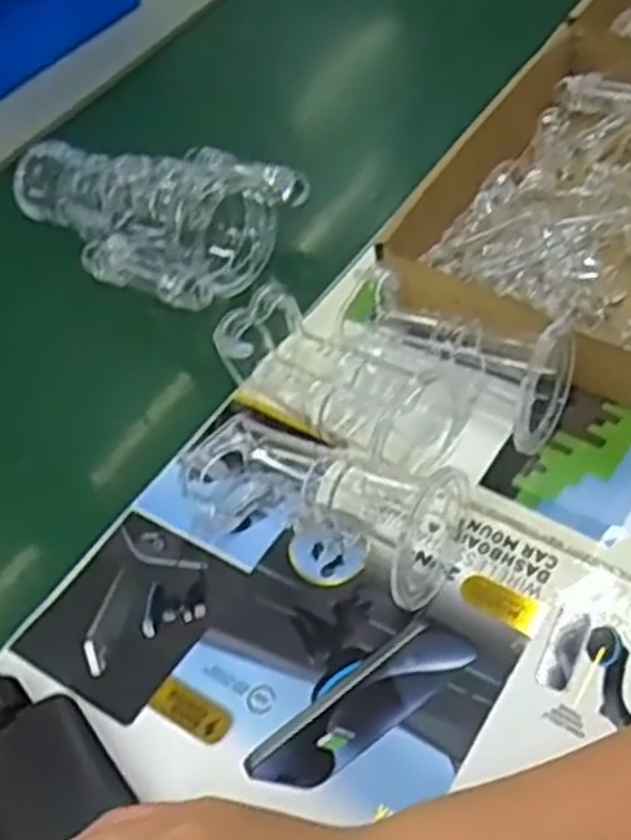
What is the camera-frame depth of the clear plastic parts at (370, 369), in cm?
50.0
